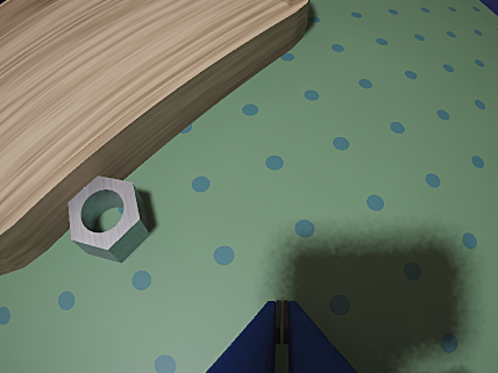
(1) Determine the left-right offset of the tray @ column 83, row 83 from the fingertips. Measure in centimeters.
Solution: 12.7 to the left
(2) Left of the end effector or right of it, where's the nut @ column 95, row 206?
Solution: left
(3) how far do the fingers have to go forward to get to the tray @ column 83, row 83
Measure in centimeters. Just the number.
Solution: 10.1
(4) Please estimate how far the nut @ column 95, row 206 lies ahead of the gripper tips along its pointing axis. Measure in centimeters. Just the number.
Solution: 3.0
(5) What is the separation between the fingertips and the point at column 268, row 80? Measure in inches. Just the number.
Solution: 5.3
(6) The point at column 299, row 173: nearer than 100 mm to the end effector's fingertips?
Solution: Yes
